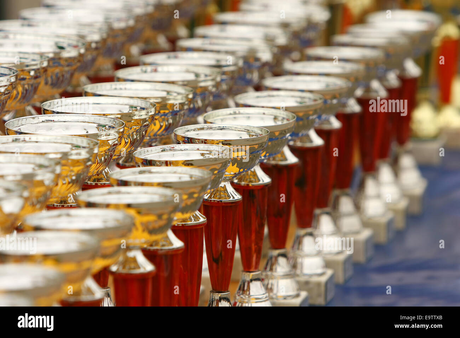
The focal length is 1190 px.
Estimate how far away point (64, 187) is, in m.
1.216
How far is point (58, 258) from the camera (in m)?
1.082
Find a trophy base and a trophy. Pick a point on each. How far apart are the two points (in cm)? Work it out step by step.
Trophy base: pixel (280, 276), depth ≈ 164.0 cm
Trophy: pixel (295, 195), depth ≈ 172.2 cm
Difference across the image ≈ 11.3 cm
Depth difference = 172.2 − 164.0 = 8.2 cm
Distance = √(difference across the image² + depth difference²) = √(11.3² + 8.2²) = 14.0 cm
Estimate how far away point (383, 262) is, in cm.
198.4
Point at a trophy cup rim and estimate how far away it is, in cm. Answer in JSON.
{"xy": [67, 118], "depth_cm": 136.5}
